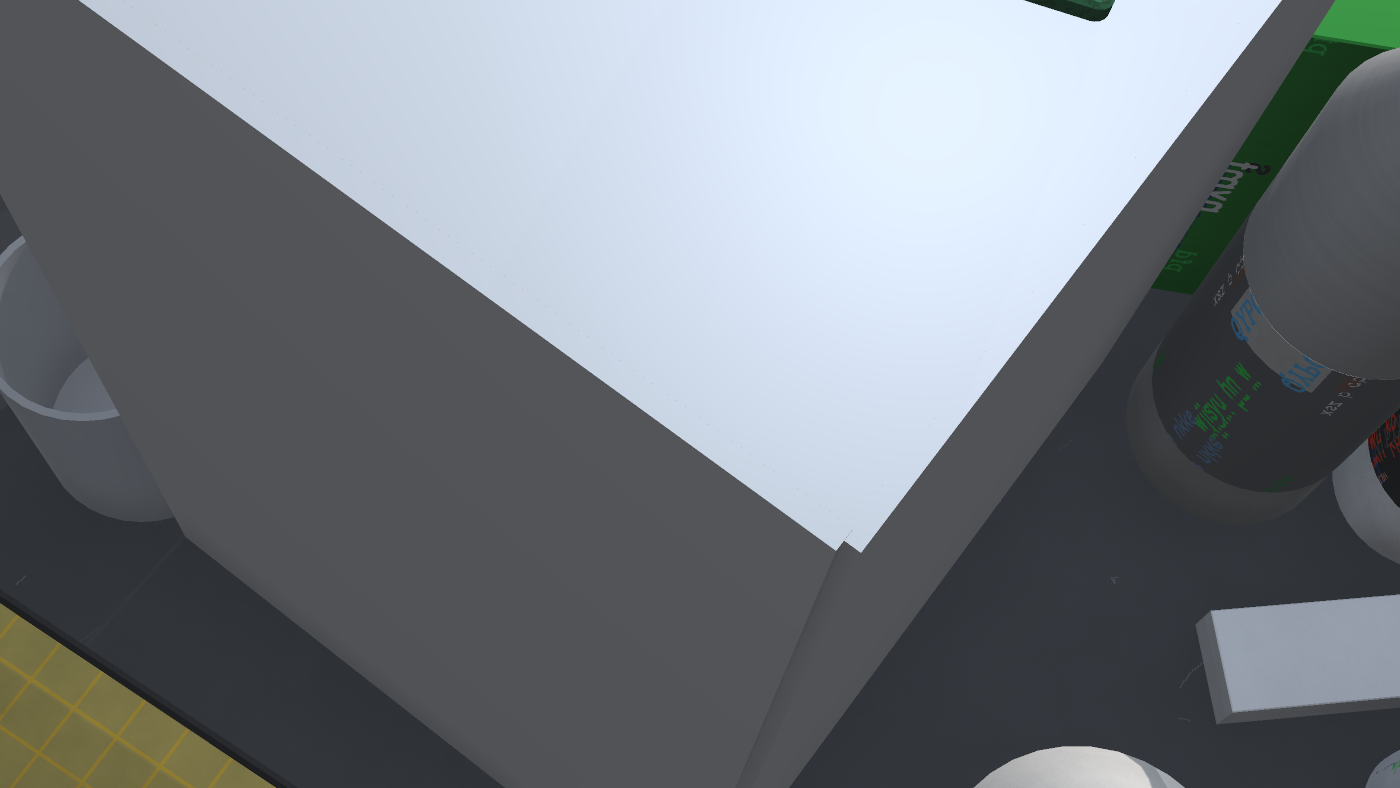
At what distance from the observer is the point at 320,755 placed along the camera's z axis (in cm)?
75.7

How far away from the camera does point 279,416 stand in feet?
1.69

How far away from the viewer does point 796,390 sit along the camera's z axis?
1.110 feet

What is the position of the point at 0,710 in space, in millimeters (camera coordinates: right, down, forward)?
(-582, 263, 1611)

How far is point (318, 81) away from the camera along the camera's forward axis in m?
0.36

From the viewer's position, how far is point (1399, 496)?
30.78 inches

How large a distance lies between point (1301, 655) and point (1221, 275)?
167 millimetres

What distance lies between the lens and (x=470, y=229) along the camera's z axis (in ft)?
1.14

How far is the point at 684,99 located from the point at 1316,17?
27.1 centimetres

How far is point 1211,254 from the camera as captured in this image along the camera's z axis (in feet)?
2.72

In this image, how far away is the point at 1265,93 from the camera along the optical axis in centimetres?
57.7

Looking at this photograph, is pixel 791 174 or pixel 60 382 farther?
pixel 60 382

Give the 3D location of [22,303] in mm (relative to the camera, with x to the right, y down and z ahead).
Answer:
(-258, -35, 739)

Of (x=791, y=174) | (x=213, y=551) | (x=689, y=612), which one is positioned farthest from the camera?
(x=213, y=551)

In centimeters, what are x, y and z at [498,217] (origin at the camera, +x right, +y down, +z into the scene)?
(-3.6, -3.2, 34.7)

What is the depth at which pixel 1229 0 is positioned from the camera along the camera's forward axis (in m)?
0.38

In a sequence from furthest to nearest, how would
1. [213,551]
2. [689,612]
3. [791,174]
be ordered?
[213,551] → [689,612] → [791,174]

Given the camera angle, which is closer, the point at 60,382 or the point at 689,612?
the point at 689,612

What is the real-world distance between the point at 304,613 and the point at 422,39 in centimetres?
42.3

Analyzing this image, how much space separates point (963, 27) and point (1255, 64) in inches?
3.96

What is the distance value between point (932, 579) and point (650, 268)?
0.38m

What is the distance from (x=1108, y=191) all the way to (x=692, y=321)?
0.270ft
